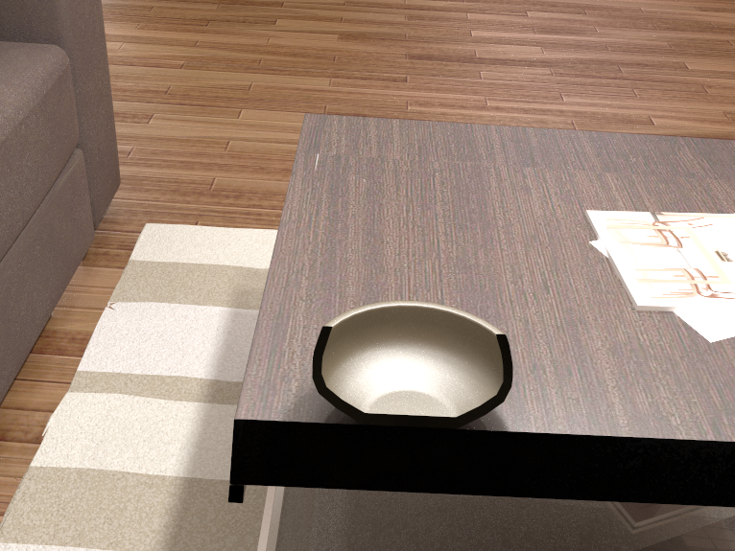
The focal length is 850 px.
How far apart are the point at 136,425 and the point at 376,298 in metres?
0.77

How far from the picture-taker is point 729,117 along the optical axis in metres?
3.11

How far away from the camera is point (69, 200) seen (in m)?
1.86

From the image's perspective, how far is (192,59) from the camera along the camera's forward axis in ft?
10.8

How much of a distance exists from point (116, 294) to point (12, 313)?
390 millimetres

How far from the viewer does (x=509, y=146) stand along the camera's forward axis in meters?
1.45

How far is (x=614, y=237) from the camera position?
3.95 ft

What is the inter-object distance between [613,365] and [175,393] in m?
0.99

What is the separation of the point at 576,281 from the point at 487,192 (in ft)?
0.82

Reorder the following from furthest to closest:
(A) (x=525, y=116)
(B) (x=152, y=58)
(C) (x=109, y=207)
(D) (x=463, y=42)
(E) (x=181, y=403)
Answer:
(D) (x=463, y=42) > (B) (x=152, y=58) > (A) (x=525, y=116) > (C) (x=109, y=207) > (E) (x=181, y=403)

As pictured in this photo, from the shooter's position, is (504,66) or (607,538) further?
(504,66)

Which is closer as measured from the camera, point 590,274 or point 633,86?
point 590,274

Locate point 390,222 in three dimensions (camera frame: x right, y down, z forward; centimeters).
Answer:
(3, -7, 121)

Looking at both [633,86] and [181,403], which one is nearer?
[181,403]

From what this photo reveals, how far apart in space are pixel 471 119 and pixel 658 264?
74.3 inches

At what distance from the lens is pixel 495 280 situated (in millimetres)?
1106

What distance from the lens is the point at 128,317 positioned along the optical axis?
1.90 metres

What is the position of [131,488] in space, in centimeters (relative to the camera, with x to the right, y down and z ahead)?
(-42, 38, 149)

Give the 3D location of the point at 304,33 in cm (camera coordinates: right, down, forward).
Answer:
(-27, -104, 364)

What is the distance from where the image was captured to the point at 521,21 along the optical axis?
12.9ft

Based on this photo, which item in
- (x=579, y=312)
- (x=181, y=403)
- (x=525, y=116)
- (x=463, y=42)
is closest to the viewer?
(x=579, y=312)

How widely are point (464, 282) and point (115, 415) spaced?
0.86 meters

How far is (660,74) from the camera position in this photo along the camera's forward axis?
3.45 metres
